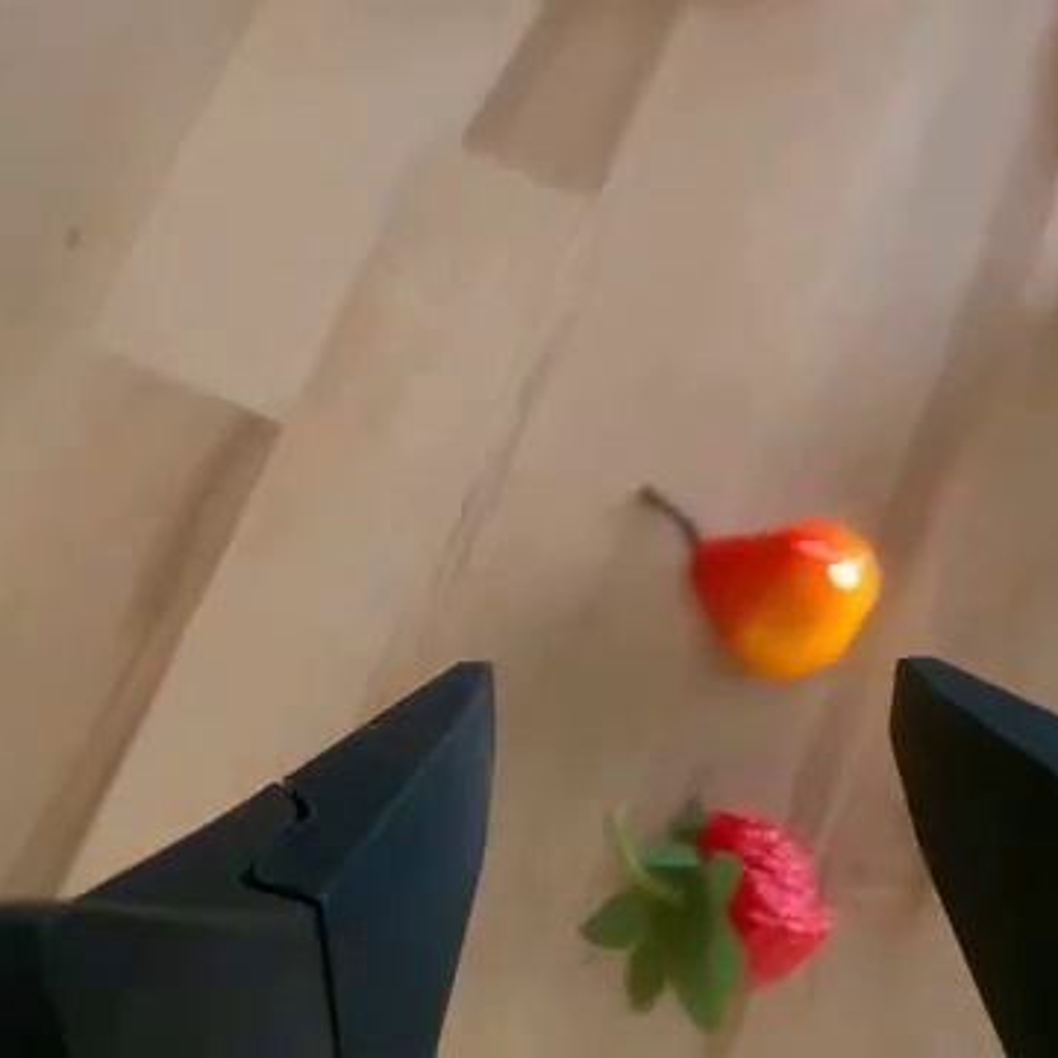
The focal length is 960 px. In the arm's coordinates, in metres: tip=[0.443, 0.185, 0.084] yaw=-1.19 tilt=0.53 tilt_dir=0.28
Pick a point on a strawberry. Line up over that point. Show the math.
Strawberry: at (727, 900)
Going straight down, the gripper lands at: (646, 688)
Gap right in the image: about 0.011 m
Gap up in the image: about -0.037 m
Image right, in the arm's axes = (cos(yaw), sin(yaw)) = (cos(-1.19), sin(-1.19)) = (0.372, -0.928)
Image up, in the arm's axes = (-sin(yaw), cos(yaw)) = (0.928, 0.372)
Move = gap right * image right + gap up * image up = 0.011 * (0.372, -0.928) + (-0.037) * (0.928, 0.372) = (-0.030, -0.024) m
Target = tip + move = (0.443, 0.185) + (-0.030, -0.024) = (0.413, 0.161) m
Length of the move = sqrt((-0.030)^2 + (-0.024)^2) = 0.038 m
Already lined up (within 0.02 m)? 0.038 >= 0.02, so no
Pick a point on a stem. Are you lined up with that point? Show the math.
Stem: at (671, 512)
Going straight down, the gripper lands at: (646, 688)
Gap right in the image: about 0.005 m
Gap up in the image: about 0.036 m
Image right, in the arm's axes = (cos(yaw), sin(yaw)) = (cos(-1.19), sin(-1.19)) = (0.372, -0.928)
Image up, in the arm's axes = (-sin(yaw), cos(yaw)) = (0.928, 0.372)
Move = gap right * image right + gap up * image up = 0.005 * (0.372, -0.928) + 0.036 * (0.928, 0.372) = (0.035, 0.009) m
Target = tip + move = (0.443, 0.185) + (0.035, 0.009) = (0.478, 0.194) m
Length of the move = sqrt(0.035^2 + 0.009^2) = 0.036 m
Lined up (within 0.02 m)? 0.036 >= 0.02, so no
